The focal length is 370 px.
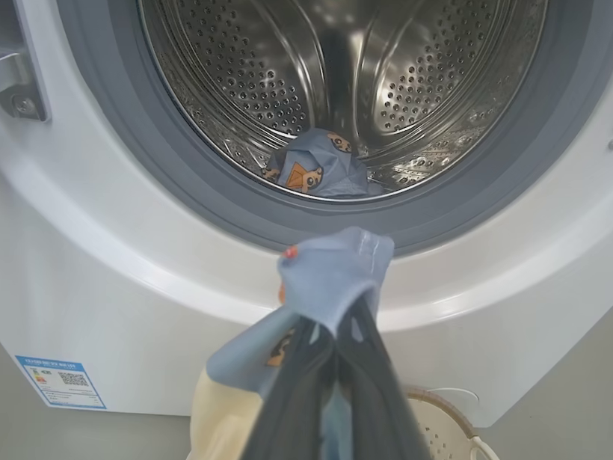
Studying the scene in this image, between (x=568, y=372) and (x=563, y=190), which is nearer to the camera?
(x=563, y=190)

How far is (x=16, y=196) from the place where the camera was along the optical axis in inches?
10.30

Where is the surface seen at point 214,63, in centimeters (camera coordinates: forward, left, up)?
(45.8, 11.1, 20.3)

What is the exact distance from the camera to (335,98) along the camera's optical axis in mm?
531

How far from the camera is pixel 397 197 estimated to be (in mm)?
346

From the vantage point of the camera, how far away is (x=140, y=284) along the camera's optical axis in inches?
12.28

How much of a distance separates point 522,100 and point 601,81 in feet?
0.182

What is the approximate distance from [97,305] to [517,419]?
579 millimetres

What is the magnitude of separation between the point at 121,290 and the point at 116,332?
6.3cm

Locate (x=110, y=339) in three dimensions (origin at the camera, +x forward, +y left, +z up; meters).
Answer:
(0.365, 0.184, -0.104)

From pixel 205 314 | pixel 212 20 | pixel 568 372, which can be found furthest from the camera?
pixel 568 372

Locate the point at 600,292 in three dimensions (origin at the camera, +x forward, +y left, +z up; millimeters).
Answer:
(315, -276, -59)

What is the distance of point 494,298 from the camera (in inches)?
12.87

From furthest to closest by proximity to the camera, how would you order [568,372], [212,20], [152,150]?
1. [568,372]
2. [212,20]
3. [152,150]

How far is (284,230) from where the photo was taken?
305 millimetres

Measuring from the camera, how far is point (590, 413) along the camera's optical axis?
0.542 m

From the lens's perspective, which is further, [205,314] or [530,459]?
[530,459]

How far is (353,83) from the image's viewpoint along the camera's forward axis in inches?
20.79

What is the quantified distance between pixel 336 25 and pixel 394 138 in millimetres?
184

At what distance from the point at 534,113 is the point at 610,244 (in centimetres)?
13.6

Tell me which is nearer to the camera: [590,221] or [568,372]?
[590,221]

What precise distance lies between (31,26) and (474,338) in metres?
0.420

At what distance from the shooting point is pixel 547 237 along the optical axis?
11.56 inches
